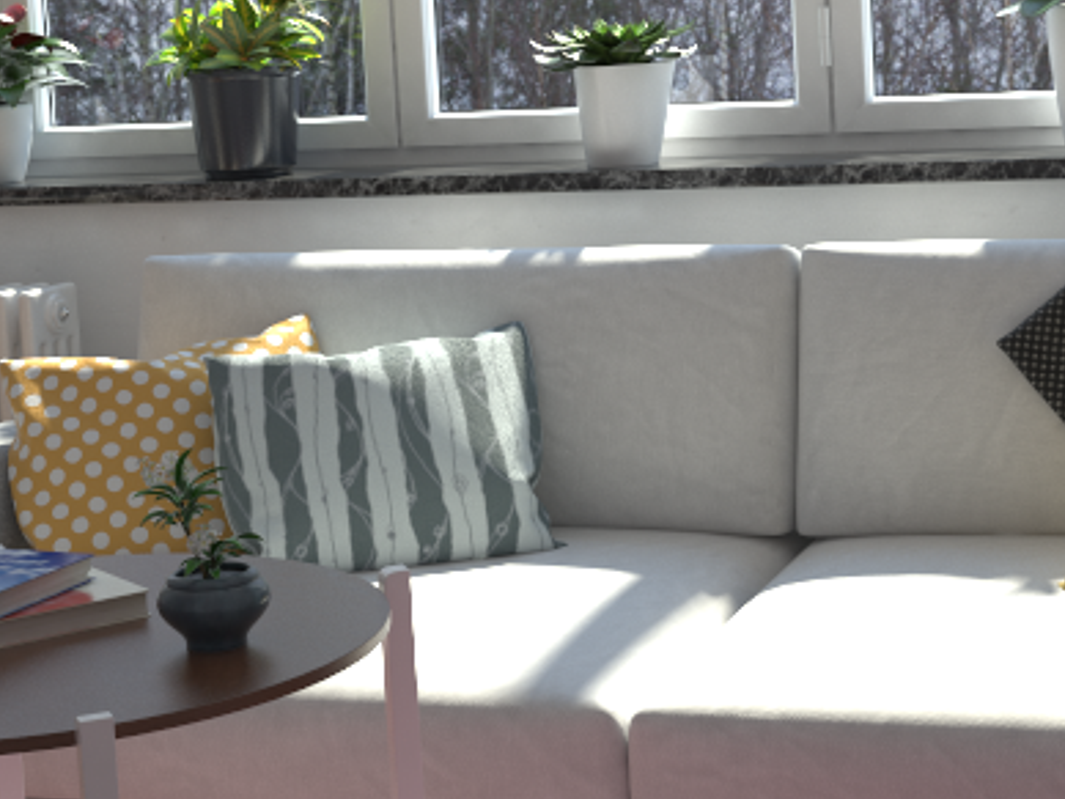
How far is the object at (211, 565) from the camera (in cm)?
206.8
